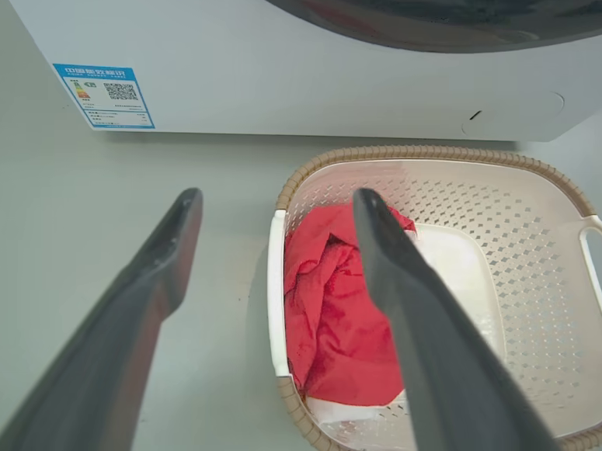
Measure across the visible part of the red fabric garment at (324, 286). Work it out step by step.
True size ~ 15.8 cm
Endpoints: (306, 214), (354, 404)
Size in pixels = sqrt((354 - 306)**2 + (404 - 214)**2) = 196 px
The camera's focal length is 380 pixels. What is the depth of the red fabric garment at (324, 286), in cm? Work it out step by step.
Depth = focal length * true size / size in pixels = 380 * 15.8 / 196 = 30.6 cm
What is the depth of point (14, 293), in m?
0.382
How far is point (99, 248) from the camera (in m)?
0.413
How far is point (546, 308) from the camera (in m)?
0.368
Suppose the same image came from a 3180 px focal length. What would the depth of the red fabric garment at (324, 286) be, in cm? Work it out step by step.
Depth = focal length * true size / size in pixels = 3180 * 15.8 / 196 = 256.3 cm
